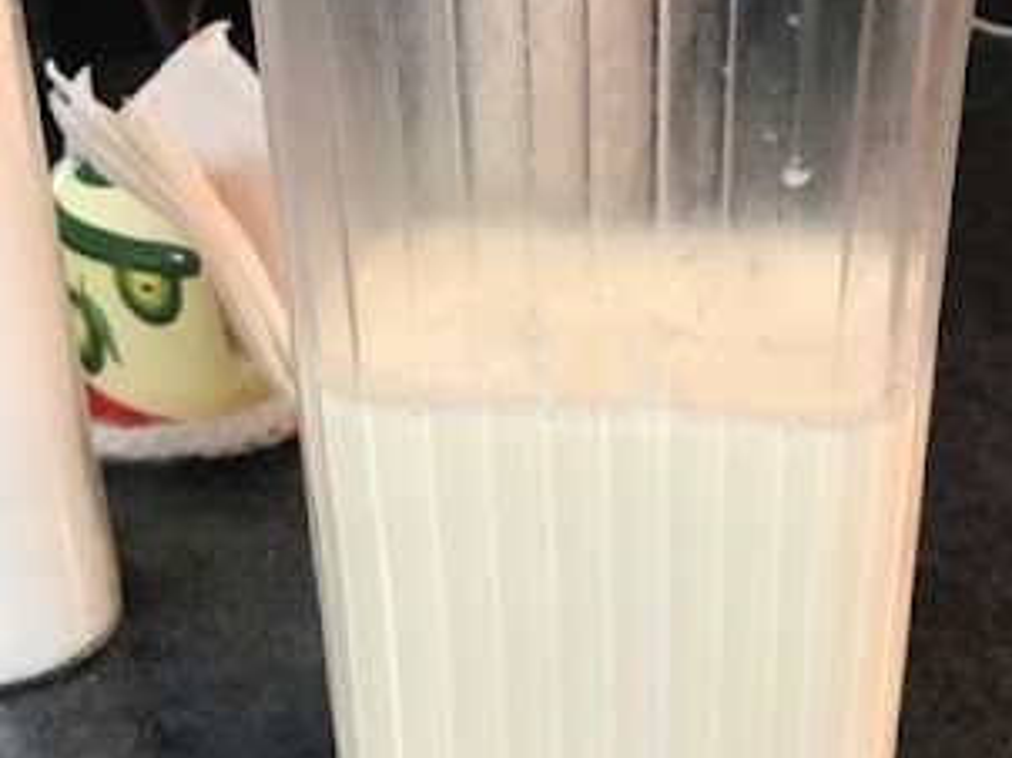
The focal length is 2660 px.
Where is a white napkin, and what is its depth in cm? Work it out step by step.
Pixel: (199, 176)
Edge pixels: (149, 82), (293, 394)
Size in pixels = sqrt((293 - 149)^2 + (394 - 82)^2) = 344 px
Real size: about 8.9 cm
Distance from the camera = focal length * real size / size in pixels = 2660 * 8.9 / 344 = 68.8 cm
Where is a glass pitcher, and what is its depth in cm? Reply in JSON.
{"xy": [645, 216], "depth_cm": 51.8}
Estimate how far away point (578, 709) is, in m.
0.556
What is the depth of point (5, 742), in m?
0.619
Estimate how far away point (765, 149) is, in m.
0.516
